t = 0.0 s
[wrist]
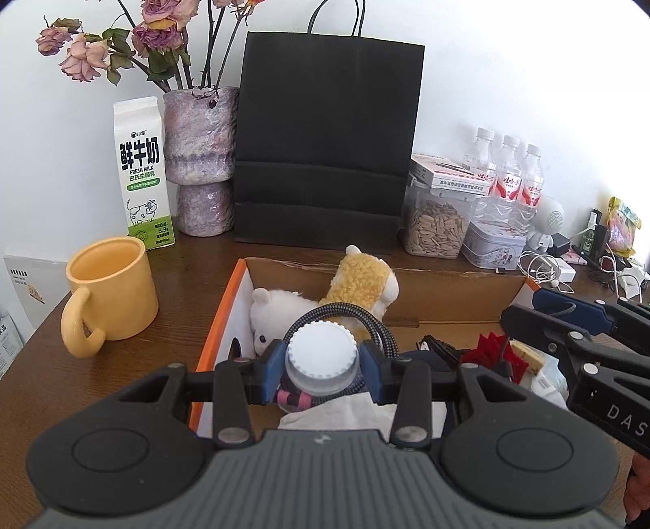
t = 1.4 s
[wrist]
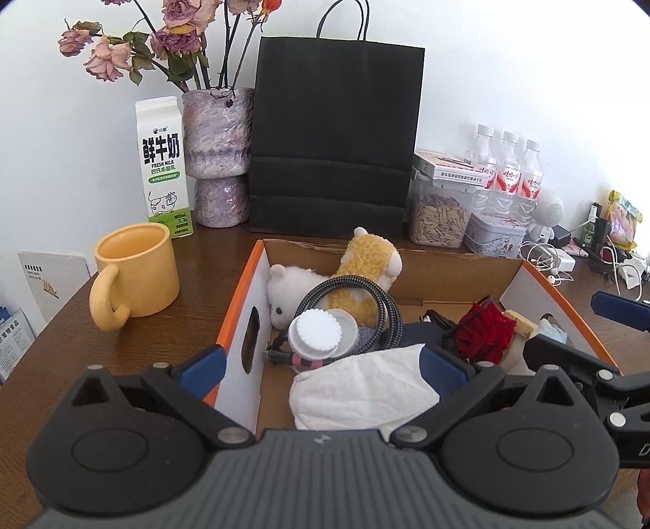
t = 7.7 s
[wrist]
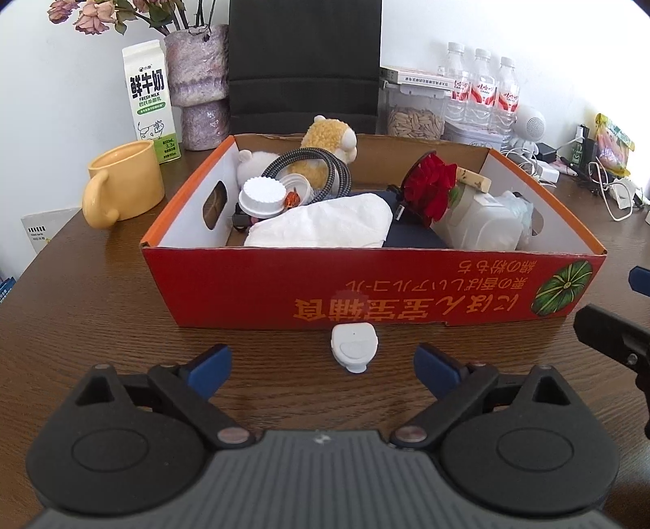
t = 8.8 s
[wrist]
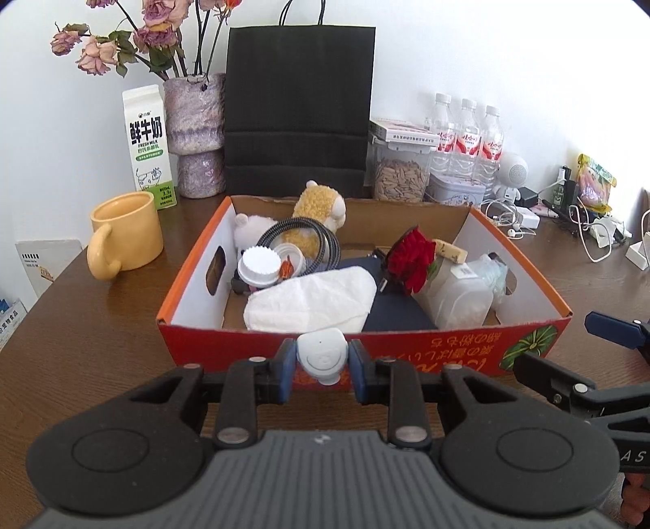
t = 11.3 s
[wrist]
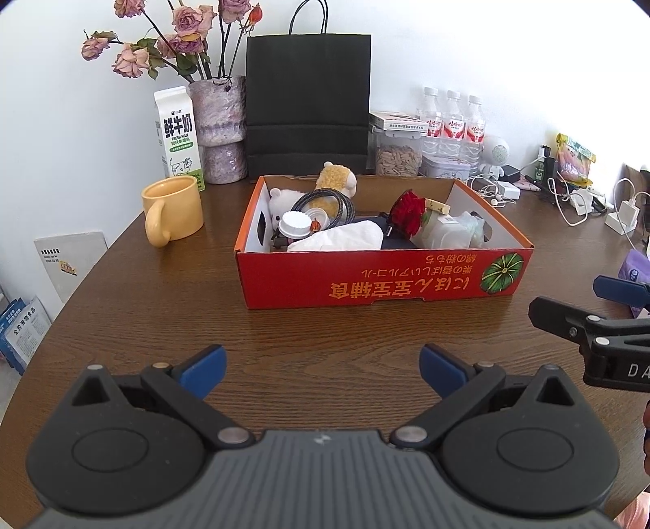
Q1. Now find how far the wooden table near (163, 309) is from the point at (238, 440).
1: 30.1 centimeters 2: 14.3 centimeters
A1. 1

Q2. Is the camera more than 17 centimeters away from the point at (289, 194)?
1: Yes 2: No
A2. 1

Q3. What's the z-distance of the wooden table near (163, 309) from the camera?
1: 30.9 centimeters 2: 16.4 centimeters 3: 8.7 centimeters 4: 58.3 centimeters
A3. 1

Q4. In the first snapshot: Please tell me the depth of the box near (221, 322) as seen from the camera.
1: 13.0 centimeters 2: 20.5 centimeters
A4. 2

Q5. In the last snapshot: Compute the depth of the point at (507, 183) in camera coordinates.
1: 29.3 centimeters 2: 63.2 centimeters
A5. 2

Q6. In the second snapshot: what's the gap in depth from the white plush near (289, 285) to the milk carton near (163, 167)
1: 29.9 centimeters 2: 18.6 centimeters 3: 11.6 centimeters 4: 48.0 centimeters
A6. 3

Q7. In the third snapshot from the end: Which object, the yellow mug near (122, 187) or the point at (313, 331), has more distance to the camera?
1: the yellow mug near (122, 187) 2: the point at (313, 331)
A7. 1

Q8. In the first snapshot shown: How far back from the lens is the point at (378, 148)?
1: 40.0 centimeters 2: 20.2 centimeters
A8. 1

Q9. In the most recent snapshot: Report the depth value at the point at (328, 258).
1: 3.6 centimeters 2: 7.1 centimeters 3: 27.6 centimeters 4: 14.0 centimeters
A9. 3

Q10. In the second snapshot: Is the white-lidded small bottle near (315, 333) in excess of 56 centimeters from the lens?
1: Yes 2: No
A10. 2

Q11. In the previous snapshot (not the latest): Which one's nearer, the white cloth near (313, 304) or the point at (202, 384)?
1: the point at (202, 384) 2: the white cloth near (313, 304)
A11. 1

